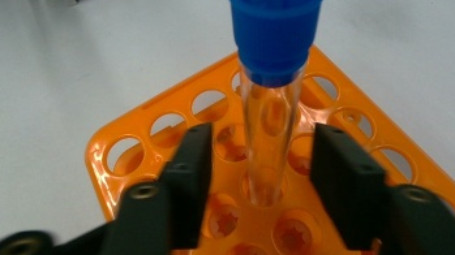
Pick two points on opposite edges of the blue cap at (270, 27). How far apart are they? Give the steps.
Physical span ≈ 1.4 cm
Edge pixels: (234, 27), (314, 27)
Span in pixels = 314 − 234 = 80 px
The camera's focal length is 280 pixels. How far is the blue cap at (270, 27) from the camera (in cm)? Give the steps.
Distance = focal length × physical span / span in pixels = 280 × 1.4 / 80 = 4.9 cm
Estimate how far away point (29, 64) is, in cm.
22.2
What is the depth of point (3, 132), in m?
0.196
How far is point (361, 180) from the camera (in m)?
0.066
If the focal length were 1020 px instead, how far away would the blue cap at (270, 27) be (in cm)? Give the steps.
Distance = focal length × physical span / span in pixels = 1020 × 1.4 / 80 = 17.9 cm
